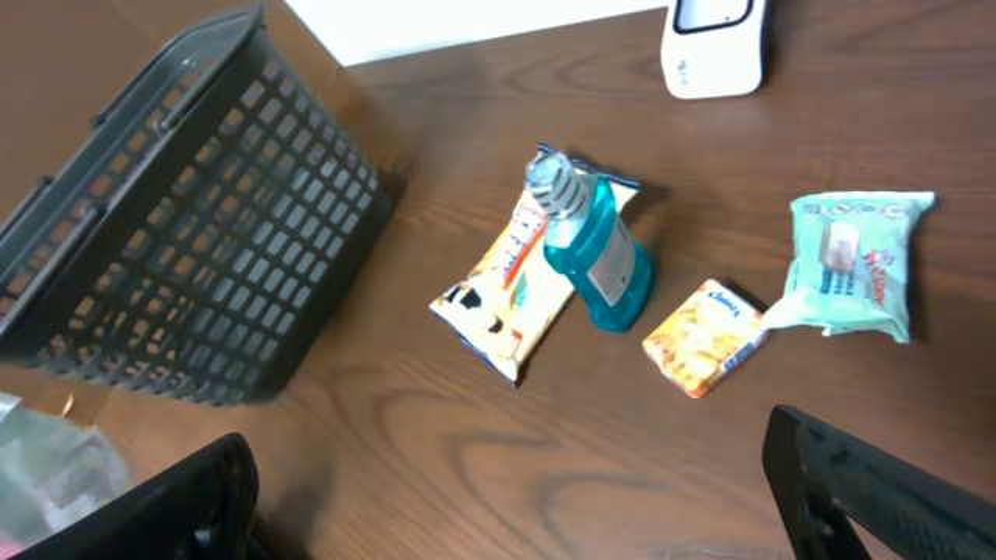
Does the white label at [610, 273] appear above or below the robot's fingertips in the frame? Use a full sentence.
The white label at [610, 273] appears above the robot's fingertips in the frame.
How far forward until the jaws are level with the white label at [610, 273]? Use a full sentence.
The forward offset of the white label at [610, 273] from the gripper's fingertips along the gripper's pointing direction is 0.269 meters.
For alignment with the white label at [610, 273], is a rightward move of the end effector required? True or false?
true
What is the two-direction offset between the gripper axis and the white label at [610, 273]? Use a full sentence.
The in-plane displacement from the gripper axis to the white label at [610, 273] amounts to 0.085 meters to the right and 0.080 meters down.
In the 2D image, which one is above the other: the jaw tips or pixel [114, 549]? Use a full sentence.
The jaw tips appear above pixel [114, 549] in the 2D image.
